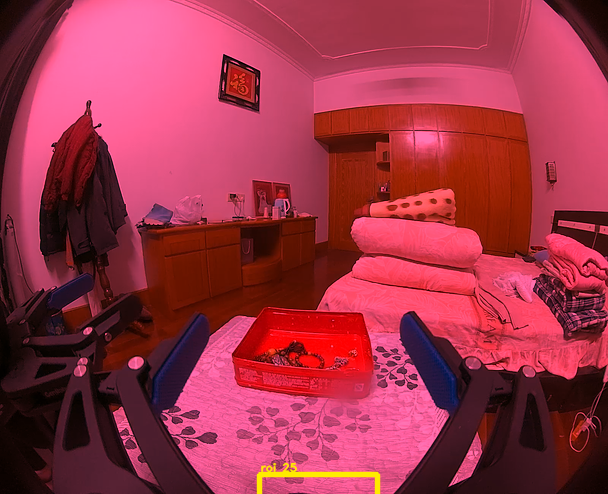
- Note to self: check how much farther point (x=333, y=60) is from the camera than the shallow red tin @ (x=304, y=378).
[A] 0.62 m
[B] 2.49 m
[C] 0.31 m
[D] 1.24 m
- B
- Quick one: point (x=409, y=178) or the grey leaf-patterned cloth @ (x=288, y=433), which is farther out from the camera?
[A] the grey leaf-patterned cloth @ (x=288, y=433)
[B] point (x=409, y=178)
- B
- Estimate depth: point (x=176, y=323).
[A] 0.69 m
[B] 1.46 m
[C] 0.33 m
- B
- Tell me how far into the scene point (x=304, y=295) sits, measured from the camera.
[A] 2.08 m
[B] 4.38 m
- A
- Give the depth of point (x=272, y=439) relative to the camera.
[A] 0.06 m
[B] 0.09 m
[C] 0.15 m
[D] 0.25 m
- D
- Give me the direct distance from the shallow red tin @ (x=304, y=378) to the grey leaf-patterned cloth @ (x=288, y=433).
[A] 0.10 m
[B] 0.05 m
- A
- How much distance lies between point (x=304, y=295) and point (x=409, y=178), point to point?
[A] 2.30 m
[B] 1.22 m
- A
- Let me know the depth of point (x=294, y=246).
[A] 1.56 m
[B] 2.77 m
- B
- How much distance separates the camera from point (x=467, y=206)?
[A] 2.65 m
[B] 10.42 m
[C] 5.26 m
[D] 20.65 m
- A
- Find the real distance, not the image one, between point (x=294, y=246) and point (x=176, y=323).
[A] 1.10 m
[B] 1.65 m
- B
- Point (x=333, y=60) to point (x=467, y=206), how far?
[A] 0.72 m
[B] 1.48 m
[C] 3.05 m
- C
